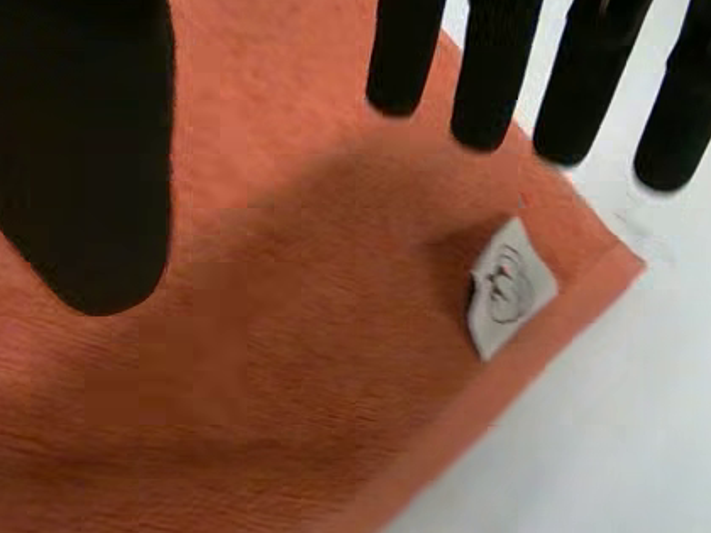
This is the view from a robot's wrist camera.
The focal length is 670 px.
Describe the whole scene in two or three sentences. An orange-red fabric item fills most of the view, with a hemmed edge and a corner pointing to the right over a pale surface. A white tag with a dark line drawing and a touch of red sticks out by the hem. Black gripper parts come in from the top, with one wide piece on the left and four narrow fingers on the right.
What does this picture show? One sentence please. A black gripper is held over an orange-red cloth with a small white tag near its corner, lying on a white surface.
Is the small white label at (508, 283) less than 5 inches from the camera? Reply YES or NO. NO
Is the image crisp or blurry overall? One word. Blurry
